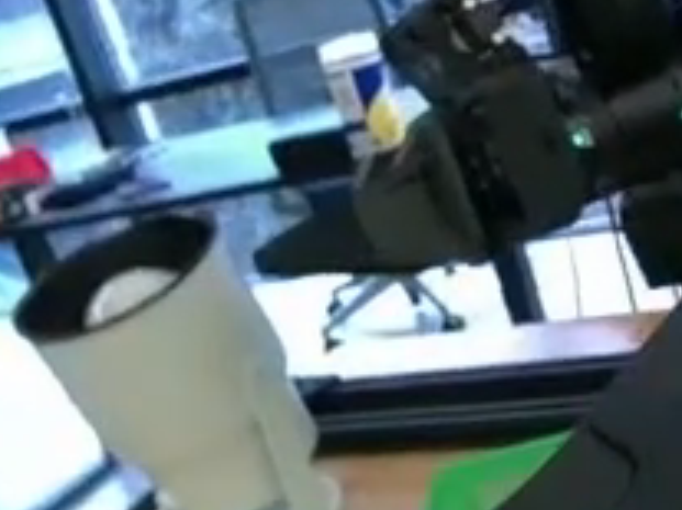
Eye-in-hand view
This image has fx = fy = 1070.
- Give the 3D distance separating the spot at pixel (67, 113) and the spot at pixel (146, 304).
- Around 338 centimeters.
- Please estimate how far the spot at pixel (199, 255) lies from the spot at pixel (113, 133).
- It comes to 328 centimeters.
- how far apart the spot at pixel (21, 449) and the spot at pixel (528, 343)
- My estimate is 284 centimeters.
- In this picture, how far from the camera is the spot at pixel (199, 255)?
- 58 centimeters.
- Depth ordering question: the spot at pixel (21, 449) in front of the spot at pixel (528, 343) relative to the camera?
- no
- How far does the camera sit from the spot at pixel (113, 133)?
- Depth: 378 centimeters.
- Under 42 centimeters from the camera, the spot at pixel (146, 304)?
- no
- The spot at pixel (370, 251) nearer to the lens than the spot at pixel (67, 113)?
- yes
